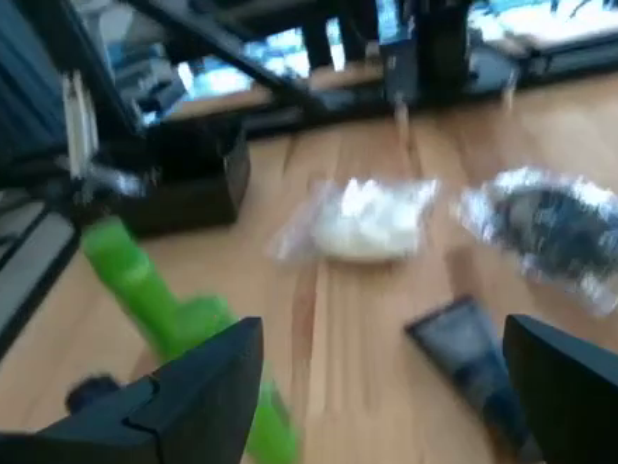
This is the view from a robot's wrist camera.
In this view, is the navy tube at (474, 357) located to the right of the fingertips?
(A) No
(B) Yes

(B)

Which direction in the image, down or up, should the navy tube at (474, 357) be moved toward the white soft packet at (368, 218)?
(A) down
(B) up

(B)

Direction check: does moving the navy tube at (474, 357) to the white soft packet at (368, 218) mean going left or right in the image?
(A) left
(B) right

(A)

